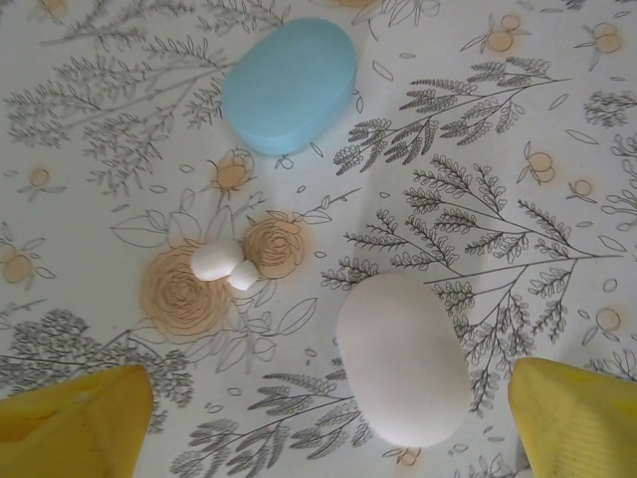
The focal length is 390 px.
Where along the depth axis is the matte case at pixel (x=401, y=358), counting from the camera?
1: 13 centimetres 2: 23 centimetres 3: 4 centimetres 4: 8 centimetres

1

What's the depth to the blue case at pixel (x=289, y=85)?
1: 15 centimetres 2: 33 centimetres 3: 154 centimetres 4: 71 centimetres

1

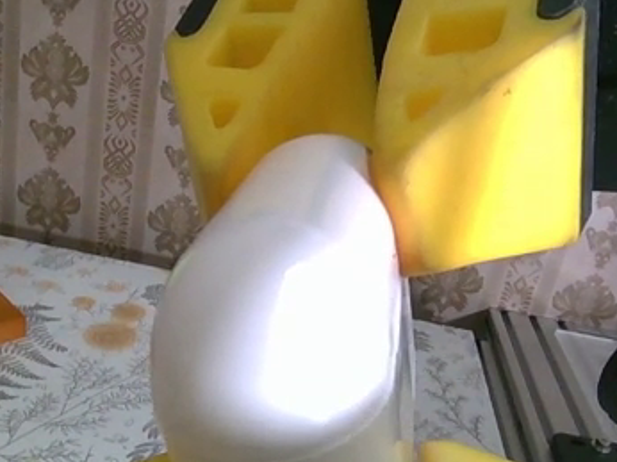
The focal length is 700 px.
Where along the depth axis is the case at pixel (x=287, y=405), counting from the camera?
1: 6 centimetres 2: 28 centimetres 3: 10 centimetres 4: 17 centimetres

1

What's the depth to pixel (x=168, y=93)?
1: 140 centimetres 2: 67 centimetres

2

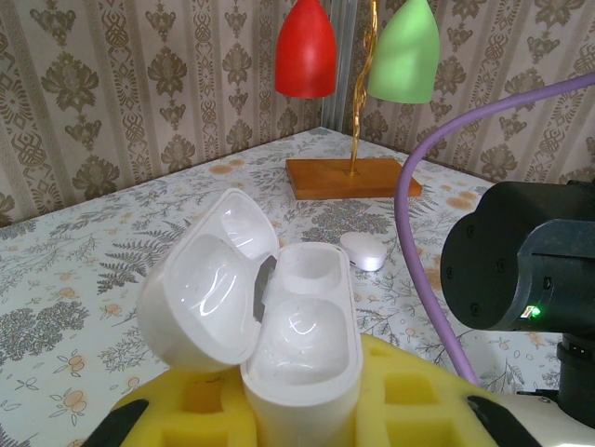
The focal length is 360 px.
Where along the depth axis is pixel (x=553, y=306), counting from the camera?
1: 15 centimetres 2: 8 centimetres

1

What's the depth to pixel (x=182, y=66)?
1: 185 centimetres 2: 104 centimetres 3: 58 centimetres

3

